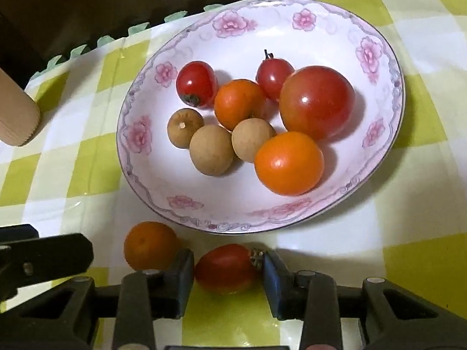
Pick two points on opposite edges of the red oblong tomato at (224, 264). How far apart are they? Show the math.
Physical span ~ 2.1 cm
Endpoints: (220, 246), (232, 292)
Span in pixels = sqrt((232 - 220)**2 + (292 - 246)**2) = 48 px
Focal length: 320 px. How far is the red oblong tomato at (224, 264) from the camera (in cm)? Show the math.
Depth = focal length * physical span / span in pixels = 320 * 2.1 / 48 = 14.0 cm
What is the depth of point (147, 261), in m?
0.169
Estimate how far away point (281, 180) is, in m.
0.154
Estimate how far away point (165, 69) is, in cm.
23.2
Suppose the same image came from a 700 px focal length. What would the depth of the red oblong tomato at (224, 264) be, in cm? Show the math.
Depth = focal length * physical span / span in pixels = 700 * 2.1 / 48 = 30.6 cm
